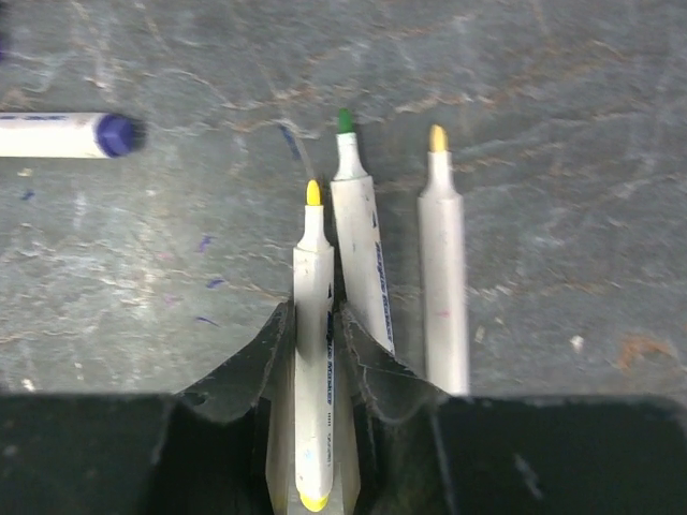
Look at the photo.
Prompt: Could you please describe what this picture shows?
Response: A dark gripper is positioned around a white marker with a yellow tip, with other white markers lying nearby.

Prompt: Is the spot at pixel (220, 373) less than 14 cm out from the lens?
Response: yes

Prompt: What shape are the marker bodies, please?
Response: Long and cylindrical

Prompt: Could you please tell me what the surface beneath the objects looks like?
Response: It is a grey, stone-like surface with pale and brownish veins.

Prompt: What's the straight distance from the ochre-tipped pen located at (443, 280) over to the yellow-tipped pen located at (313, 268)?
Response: 4.0 cm

